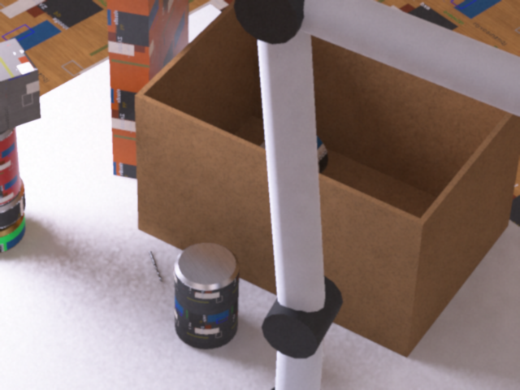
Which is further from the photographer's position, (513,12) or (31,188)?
(513,12)

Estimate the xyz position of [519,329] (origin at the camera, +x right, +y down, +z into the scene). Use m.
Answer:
(0.307, 0.159, 2.316)

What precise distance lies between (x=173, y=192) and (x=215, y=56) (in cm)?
18.5

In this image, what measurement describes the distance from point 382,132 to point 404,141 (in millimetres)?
31

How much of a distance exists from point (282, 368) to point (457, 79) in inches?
19.15

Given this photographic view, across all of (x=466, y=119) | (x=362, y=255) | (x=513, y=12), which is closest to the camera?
(x=362, y=255)

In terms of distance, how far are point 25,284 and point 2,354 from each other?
11.2cm

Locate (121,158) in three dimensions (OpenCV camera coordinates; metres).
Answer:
(-0.174, -0.046, 2.460)

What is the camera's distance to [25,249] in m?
2.388

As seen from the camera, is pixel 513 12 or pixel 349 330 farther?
pixel 513 12

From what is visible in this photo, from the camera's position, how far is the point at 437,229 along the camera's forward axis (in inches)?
85.85

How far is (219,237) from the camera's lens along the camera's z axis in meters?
2.337

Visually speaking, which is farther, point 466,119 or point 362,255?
point 466,119

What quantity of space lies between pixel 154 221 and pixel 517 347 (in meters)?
0.464

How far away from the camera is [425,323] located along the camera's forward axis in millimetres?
2289

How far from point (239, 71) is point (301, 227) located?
564 millimetres

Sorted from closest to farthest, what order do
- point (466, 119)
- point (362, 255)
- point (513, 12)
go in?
1. point (362, 255)
2. point (466, 119)
3. point (513, 12)

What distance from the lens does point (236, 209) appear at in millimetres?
2288

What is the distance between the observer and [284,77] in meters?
1.822

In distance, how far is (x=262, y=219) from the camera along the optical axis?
89.45 inches

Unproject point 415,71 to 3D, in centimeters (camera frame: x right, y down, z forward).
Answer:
(14.0, -11.1, 175.9)

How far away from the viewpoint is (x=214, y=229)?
2333 millimetres

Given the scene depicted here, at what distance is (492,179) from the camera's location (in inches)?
90.36
